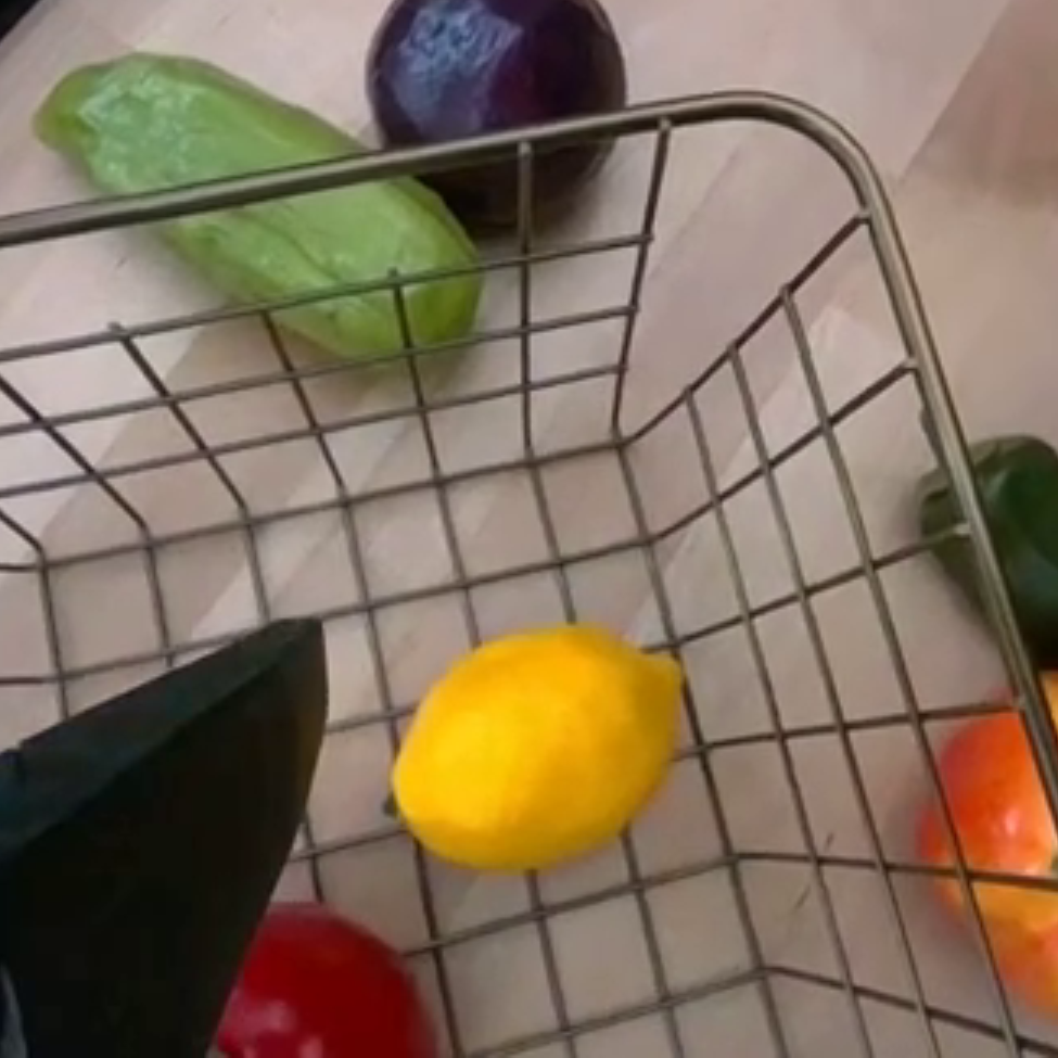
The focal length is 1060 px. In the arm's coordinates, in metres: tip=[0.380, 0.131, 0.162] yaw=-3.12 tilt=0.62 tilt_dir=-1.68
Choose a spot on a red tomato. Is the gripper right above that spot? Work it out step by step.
Red tomato: pixel (323, 991)
Going straight down, the gripper lands at: (611, 722)
Error right in the image ≈ -0.059 m
Error up in the image ≈ -0.054 m
Image right, in the arm's axes = (cos(yaw), sin(yaw)) = (cos(-3.12), sin(-3.12)) = (-1.000, -0.022)
Image up, in the arm's axes = (-sin(yaw), cos(yaw)) = (0.022, -1.000)
Move = error right * image right + error up * image up = -0.059 * (-1.000, -0.022) + (-0.054) * (0.022, -1.000) = (0.058, 0.055) m
New position = tip + move = (0.380, 0.131) + (0.058, 0.055) = (0.438, 0.186) m
Length of the move = sqrt(0.058^2 + 0.055^2) = 0.080 m
Lined up (within 0.02 m)? 0.080 >= 0.02, so no
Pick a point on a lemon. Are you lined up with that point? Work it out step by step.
Lemon: pixel (538, 740)
Going straight down, the gripper lands at: (611, 722)
Error right in the image ≈ -0.016 m
Error up in the image ≈ -0.004 m
Image right, in the arm's axes = (cos(yaw), sin(yaw)) = (cos(-3.12), sin(-3.12)) = (-1.000, -0.022)
Image up, in the arm's axes = (-sin(yaw), cos(yaw)) = (0.022, -1.000)
Move = error right * image right + error up * image up = -0.016 * (-1.000, -0.022) + (-0.004) * (0.022, -1.000) = (0.016, 0.004) m
New position = tip + move = (0.380, 0.131) + (0.016, 0.004) = (0.396, 0.135) m
Length of the move = sqrt(0.016^2 + 0.004^2) = 0.016 m
Lined up (within 0.02 m)? 0.016 < 0.02, so yes
